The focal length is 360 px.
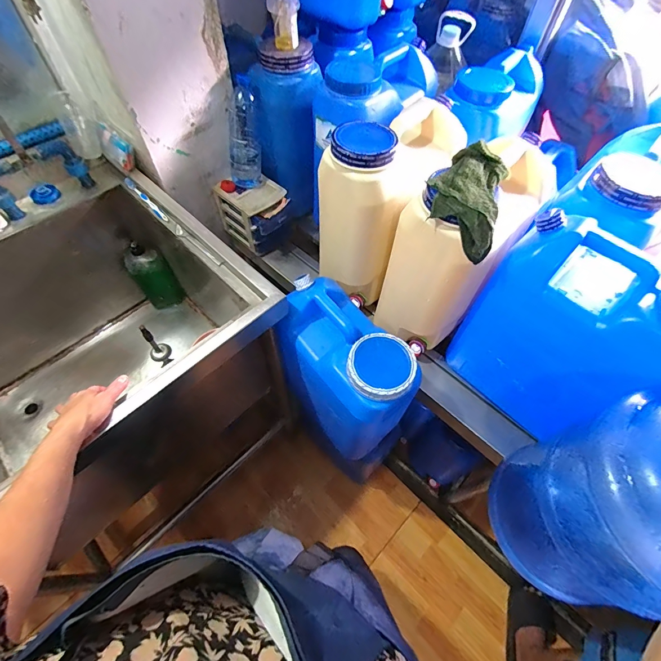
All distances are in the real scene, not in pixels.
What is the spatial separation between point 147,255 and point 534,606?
5.551 feet

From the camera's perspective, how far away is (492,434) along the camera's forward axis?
80.9 centimetres

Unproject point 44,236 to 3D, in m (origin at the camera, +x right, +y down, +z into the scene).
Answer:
(-0.696, -0.228, 0.865)

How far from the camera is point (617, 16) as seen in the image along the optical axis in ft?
3.336

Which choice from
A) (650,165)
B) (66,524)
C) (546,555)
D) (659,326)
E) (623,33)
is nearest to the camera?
(659,326)

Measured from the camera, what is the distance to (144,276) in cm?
105.6

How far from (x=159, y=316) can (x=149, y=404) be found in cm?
70.0

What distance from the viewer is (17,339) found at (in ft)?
3.324

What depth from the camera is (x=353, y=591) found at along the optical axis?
0.455 meters

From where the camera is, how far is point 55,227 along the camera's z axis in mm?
867

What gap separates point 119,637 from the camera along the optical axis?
233 mm

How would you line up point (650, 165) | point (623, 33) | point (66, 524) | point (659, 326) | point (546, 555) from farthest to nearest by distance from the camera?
point (623, 33) → point (66, 524) → point (650, 165) → point (546, 555) → point (659, 326)

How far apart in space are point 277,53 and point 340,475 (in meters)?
1.363

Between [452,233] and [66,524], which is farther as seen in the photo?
[66,524]

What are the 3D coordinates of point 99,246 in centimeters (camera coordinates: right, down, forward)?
(-66.5, -24.3, 102.5)

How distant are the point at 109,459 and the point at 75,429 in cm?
38.3

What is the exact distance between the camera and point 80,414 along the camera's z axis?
50.6 centimetres

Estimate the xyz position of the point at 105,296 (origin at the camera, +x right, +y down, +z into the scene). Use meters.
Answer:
(-0.725, -0.108, 1.142)

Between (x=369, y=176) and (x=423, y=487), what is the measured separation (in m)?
1.199

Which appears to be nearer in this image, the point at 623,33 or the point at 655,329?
the point at 655,329

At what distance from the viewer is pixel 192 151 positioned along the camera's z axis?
0.921 meters

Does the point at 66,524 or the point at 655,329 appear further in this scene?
the point at 66,524

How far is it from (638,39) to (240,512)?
1959mm
